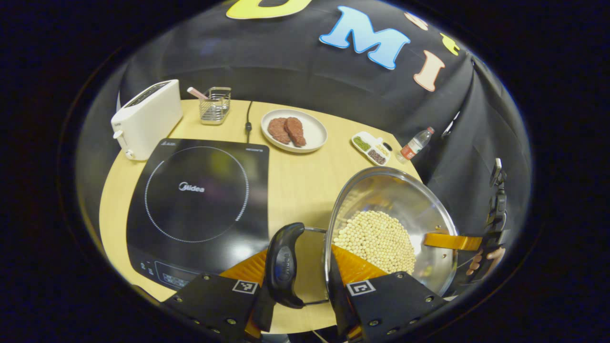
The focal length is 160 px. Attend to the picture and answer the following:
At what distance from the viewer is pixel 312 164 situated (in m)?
0.42

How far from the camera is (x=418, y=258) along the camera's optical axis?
0.18 metres

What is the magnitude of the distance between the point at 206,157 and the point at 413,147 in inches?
29.19

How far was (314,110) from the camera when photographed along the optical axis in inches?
25.10

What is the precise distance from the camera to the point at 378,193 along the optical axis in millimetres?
228

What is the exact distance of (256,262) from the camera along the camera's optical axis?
0.10 metres

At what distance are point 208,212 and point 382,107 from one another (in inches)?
33.58

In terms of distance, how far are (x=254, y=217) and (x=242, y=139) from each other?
0.890 ft

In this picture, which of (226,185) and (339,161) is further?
(339,161)

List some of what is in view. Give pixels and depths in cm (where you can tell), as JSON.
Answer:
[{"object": "black induction cooktop", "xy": [198, 190], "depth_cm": 23.1}, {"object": "black handle", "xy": [285, 264], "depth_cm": 9.1}, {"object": "wire rack", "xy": [215, 105]}, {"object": "steel pot", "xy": [410, 195], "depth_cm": 23.1}, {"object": "plate", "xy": [314, 136], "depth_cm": 49.7}, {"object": "white toaster", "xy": [145, 116]}]

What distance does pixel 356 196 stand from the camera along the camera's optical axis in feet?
0.68

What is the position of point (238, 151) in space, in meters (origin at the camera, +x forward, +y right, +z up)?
(0.319, -0.148, 0.062)

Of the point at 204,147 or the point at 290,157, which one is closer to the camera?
the point at 204,147

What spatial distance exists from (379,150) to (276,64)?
1.839ft

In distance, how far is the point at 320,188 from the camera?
379 mm

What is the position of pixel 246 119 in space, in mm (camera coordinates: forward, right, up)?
(459, -197, 218)

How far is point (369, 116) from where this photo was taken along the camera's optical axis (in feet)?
2.28

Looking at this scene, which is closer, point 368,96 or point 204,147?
point 204,147
